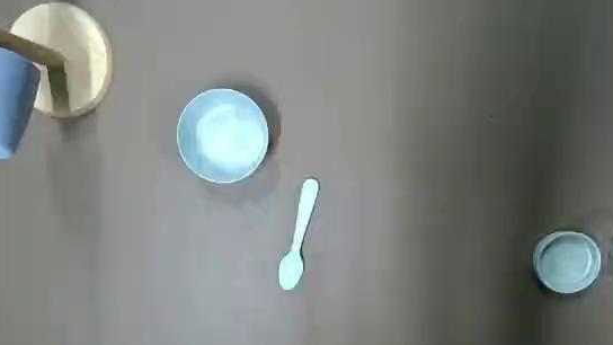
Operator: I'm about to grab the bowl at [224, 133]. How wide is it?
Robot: 4.7 in
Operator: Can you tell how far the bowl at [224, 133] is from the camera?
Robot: 23.6 in
